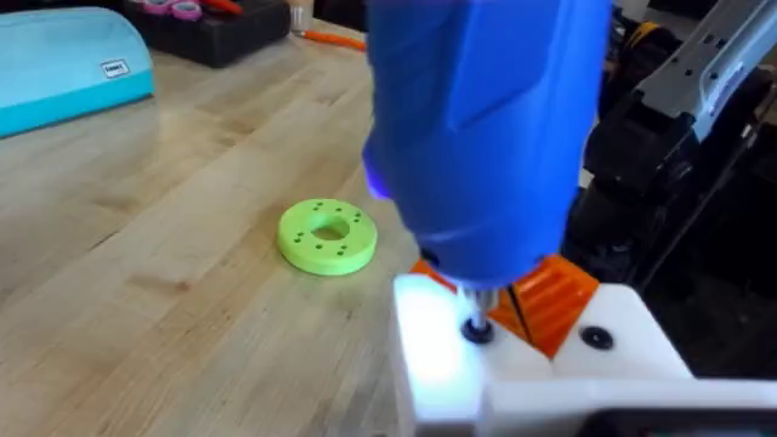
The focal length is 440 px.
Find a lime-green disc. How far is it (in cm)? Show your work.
Location: (328, 231)
Edges: (278, 237), (376, 237)
Apparent size = 376 - 278 = 98 px
Actual size ≈ 8.4 cm
Distance from the camera = focal length * actual size / apparent size = 440 * 8.4 / 98 = 37.7 cm
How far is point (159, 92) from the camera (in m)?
0.558
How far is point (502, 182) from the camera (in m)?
0.074
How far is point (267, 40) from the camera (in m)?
0.733
